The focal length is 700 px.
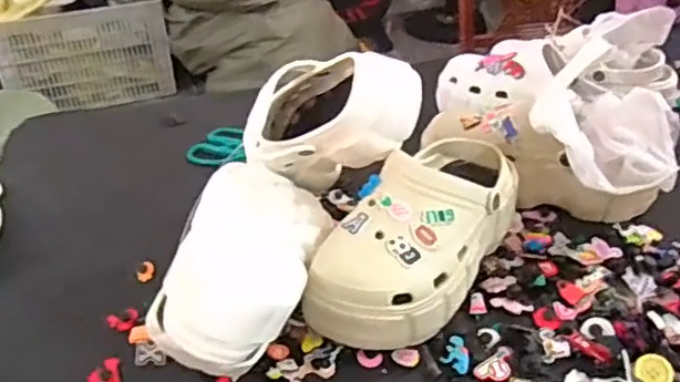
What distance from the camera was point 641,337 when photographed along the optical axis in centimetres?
58.3

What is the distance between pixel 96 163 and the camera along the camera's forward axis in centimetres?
94.2

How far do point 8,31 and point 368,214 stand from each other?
2338 mm

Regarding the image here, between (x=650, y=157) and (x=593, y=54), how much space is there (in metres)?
0.215

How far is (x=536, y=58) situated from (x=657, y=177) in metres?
0.238

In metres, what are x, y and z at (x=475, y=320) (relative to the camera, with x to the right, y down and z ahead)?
(0.125, 0.119, 0.640)

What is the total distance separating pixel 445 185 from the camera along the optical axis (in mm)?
620

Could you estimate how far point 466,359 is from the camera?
0.591 m

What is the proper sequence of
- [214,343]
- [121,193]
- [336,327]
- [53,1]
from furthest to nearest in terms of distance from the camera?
[53,1], [121,193], [336,327], [214,343]

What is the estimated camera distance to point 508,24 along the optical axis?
198.6 cm

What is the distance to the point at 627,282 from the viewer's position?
66.4cm

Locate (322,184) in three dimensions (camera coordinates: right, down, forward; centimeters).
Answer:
(-1.8, -0.7, 73.5)

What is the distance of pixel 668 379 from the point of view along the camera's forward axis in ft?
1.816

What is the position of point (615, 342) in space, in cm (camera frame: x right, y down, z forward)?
(22.9, 12.6, 57.8)

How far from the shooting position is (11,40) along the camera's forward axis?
8.289 ft

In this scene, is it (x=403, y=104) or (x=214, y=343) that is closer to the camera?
(x=214, y=343)

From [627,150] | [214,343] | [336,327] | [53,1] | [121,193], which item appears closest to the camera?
[214,343]

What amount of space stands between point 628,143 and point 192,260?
434mm

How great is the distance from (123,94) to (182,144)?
6.022ft

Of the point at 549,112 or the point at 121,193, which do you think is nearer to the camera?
the point at 549,112

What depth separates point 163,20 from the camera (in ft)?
8.666

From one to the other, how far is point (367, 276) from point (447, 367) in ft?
0.352

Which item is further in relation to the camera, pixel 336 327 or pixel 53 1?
pixel 53 1
